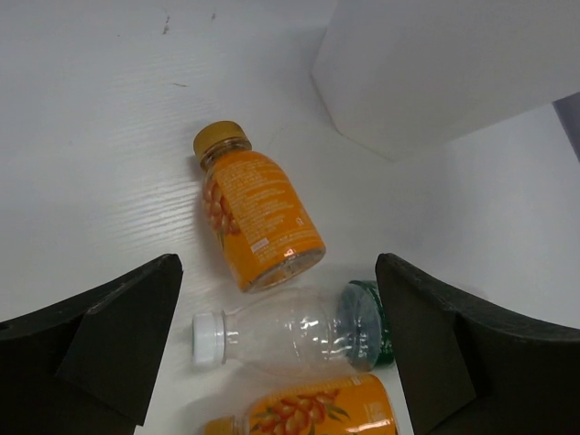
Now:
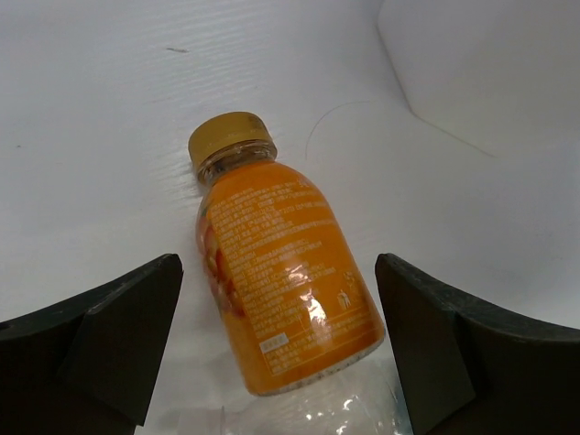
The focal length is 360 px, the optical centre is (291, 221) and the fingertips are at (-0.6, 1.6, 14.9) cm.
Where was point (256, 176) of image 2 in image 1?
[241, 156]
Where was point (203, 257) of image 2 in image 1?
[210, 205]
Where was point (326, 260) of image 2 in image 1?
[288, 200]
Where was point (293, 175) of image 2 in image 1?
[264, 156]
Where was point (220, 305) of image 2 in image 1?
[222, 233]
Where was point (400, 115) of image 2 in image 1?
[329, 132]
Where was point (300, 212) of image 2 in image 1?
[271, 173]
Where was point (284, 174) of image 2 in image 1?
[259, 155]
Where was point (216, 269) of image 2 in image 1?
[220, 209]
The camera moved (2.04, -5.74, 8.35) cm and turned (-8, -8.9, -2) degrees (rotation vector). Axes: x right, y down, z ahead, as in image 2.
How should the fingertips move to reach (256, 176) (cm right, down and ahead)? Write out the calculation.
Match in image 1: (241, 156)
Lens distortion: small
Corrected for the turn = (241, 156) rotated by (8, 8.9, 2) degrees = (300, 102)
Disparity in y = 102 - 176 = -74 px
Pixels from centre = 102 - 221 = -119 px
Depth = (focal length * move down - pixels from centre * move ahead) / disparity = (360 * (-5.74) - (-119) * 8.35) / (-74) = (-2066.4 - (-993.65)) / (-74) = -1072.75 / (-74) = 14.5 cm
Right of the camera = (x - centre x) * depth / focal length = (256 - 291) * 14.5 / 360 = -1.4 cm
Down from the camera = (y - centre y) * depth / focal length = (176 - 221) * 14.5 / 360 = -1.8 cm
From the fingertips = (right, down, depth) - fingertips = (-1.4, -1.8, 14.5) - (-0.6, 1.6, 14.9) = (-0.8, -3.4, -0.4) cm
Is that point where the fingertips would close? no
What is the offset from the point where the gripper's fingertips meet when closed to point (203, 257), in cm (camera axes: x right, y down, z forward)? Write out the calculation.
Match in image 1: (210, 205)
Lens distortion: small
Corrected for the turn = (210, 205) rotated by (8, 8.9, 2) degrees = (268, 153)
Disparity in y = 153 - 257 = -104 px
Pixels from centre = 153 - 221 = -68 px
Depth = (focal length * move down - pixels from centre * move ahead) / disparity = (360 * (-5.74) - (-68) * 8.35) / (-104) = (-2066.4 - (-567.8)) / (-104) = -1498.6 / (-104) = 14.4 cm
Right of the camera = (x - centre x) * depth / focal length = (203 - 291) * 14.4 / 360 = -3.5 cm
Down from the camera = (y - centre y) * depth / focal length = (257 - 221) * 14.4 / 360 = 1.4 cm
From the fingertips = (right, down, depth) - fingertips = (-3.5, 1.4, 14.4) - (-0.6, 1.6, 14.9) = (-2.9, -0.2, -0.5) cm
Is that point where the fingertips would close? maybe
